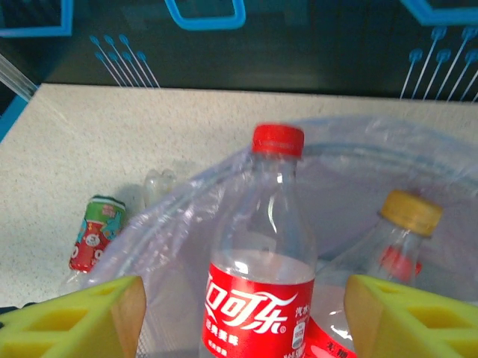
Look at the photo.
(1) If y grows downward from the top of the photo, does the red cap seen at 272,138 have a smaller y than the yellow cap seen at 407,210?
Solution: yes
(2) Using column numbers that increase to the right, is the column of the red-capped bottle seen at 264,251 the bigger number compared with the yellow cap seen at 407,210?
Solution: no
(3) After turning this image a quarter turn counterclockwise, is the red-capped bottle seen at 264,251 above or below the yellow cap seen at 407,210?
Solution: below
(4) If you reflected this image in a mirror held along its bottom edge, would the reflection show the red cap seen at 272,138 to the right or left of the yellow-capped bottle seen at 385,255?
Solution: left
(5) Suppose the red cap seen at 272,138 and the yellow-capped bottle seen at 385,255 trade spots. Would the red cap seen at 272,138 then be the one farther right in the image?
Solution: yes
